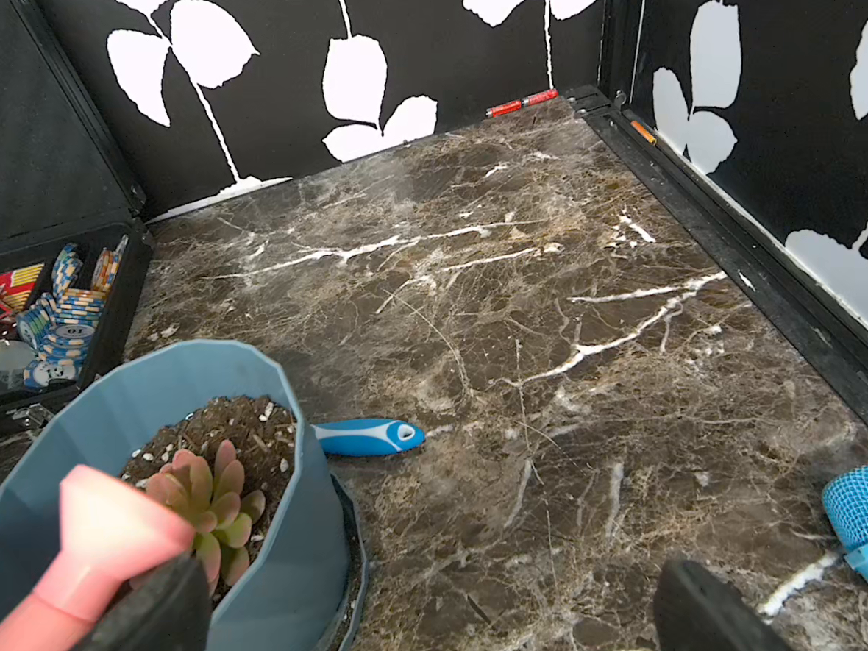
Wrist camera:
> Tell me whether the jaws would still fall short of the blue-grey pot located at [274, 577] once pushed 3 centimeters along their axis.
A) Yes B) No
A
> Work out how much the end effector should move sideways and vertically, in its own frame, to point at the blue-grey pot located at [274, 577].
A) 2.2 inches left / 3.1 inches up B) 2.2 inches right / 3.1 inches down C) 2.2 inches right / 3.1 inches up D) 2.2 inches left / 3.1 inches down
D
